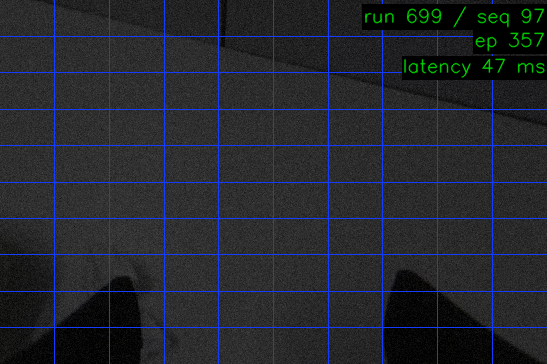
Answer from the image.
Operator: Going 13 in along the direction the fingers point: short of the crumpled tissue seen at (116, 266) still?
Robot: no
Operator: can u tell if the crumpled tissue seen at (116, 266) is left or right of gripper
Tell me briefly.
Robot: Should be left.
